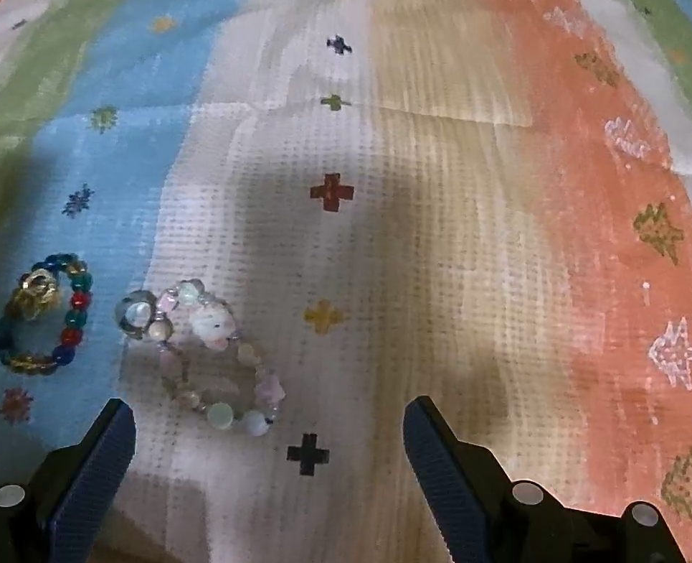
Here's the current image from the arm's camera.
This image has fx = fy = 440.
The camera's distance to the point at column 599, row 436 comes out to 16 centimeters.
The distance between the lens and the point at column 14, row 421 is 16 centimeters.
The camera is separated from the point at column 647, row 212 by 21 centimeters.
The point at column 140, row 146 is at a depth of 22 centimeters.
The point at column 429, row 169 lies at roughly 21 centimeters from the camera.
From the viewpoint of this photo, the point at column 442, row 62 is 25 centimeters away.
